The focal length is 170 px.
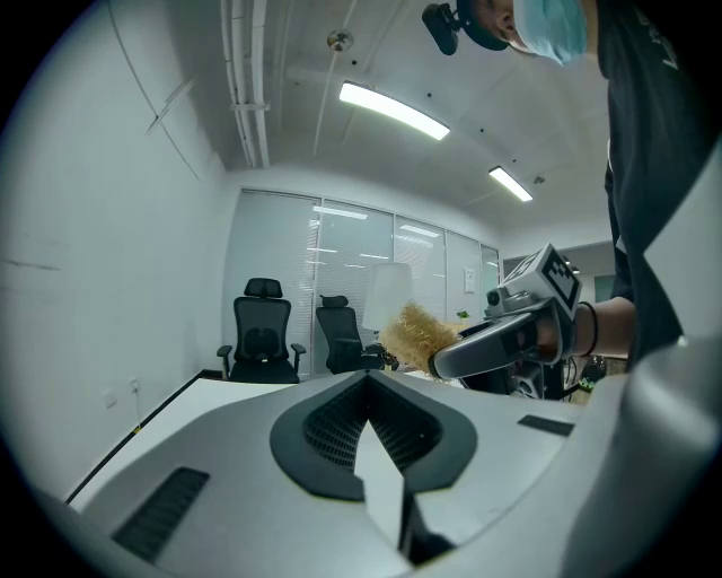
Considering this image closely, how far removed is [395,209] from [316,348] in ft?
7.74

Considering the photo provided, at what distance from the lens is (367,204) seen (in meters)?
2.36

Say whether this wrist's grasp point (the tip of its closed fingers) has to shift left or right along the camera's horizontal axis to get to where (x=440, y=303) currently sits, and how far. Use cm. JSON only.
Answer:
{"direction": "right", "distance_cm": 131.8}

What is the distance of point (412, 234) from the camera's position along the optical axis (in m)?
2.64

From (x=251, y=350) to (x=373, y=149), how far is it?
3.36 m

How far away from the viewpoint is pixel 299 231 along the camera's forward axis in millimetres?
2052

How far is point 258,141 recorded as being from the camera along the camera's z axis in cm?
152.3

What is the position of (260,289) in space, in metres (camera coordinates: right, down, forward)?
(-0.981, 0.018, 1.469)

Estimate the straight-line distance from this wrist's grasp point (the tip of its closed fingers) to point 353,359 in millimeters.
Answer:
1721

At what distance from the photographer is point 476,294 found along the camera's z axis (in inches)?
125.66

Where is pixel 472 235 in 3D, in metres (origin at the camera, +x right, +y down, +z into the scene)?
(2.312, -1.118, 3.202)

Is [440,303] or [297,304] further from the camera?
[440,303]

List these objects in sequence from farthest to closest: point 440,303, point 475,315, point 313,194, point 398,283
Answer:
point 475,315 > point 440,303 > point 313,194 > point 398,283

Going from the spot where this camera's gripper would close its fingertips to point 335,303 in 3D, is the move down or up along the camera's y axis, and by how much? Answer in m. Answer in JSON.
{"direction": "down", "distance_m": 0.118}

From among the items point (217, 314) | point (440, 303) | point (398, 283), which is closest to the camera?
point (398, 283)

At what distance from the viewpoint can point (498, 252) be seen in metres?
3.62

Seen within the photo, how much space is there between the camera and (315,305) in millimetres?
2093

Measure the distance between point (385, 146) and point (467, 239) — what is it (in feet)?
7.85

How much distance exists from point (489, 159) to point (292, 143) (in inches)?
130.86

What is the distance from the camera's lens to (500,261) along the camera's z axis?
3.66 meters

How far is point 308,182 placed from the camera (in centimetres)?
209.3

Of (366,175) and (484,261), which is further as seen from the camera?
(484,261)

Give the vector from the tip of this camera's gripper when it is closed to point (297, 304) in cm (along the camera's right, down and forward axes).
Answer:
(-82.8, 15.2, 190.7)

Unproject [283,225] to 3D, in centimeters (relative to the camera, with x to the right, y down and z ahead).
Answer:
(-102.0, -79.8, 198.7)

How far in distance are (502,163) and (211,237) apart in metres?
4.77

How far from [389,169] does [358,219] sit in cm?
116.3
